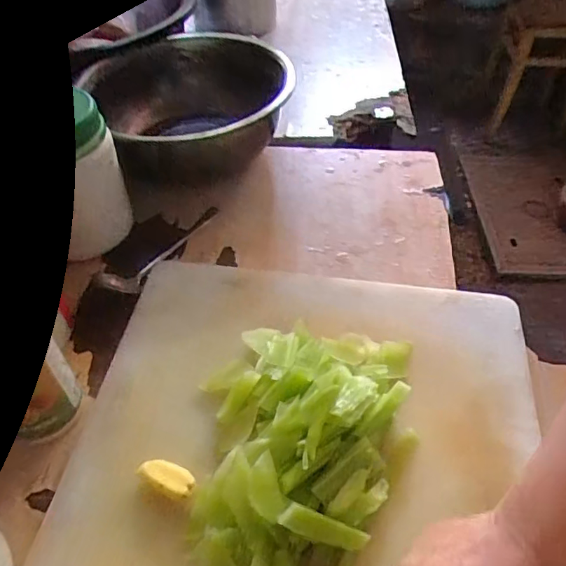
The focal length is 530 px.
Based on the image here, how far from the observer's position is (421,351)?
1.589 feet

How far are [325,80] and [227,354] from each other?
0.576m

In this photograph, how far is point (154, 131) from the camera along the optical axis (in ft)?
2.378

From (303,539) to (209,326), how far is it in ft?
0.672

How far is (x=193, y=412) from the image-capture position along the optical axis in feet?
1.462

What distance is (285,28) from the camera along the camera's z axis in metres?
1.057

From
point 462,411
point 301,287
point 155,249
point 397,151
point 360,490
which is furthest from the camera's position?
point 397,151

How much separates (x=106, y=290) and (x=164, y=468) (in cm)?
20.2

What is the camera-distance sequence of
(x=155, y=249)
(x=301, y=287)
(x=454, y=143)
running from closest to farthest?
(x=301, y=287)
(x=155, y=249)
(x=454, y=143)

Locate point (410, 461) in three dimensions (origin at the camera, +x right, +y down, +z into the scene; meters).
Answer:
(0.099, 0.139, 0.413)

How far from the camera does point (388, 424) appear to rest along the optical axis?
0.425 metres

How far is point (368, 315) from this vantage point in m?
0.514

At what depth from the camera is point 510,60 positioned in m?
2.336

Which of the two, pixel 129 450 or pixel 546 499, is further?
pixel 129 450

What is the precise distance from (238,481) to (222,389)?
0.330 ft

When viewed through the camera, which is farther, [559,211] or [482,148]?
[482,148]

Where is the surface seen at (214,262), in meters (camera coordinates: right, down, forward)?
(-0.077, -0.023, 0.595)

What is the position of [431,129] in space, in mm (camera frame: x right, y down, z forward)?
(626, -647, 2243)

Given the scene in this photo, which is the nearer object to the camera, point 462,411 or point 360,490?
point 360,490

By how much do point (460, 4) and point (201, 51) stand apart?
65.42 inches

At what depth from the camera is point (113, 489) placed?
1.299 ft

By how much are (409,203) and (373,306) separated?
187 millimetres

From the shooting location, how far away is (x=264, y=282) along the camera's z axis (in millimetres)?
544
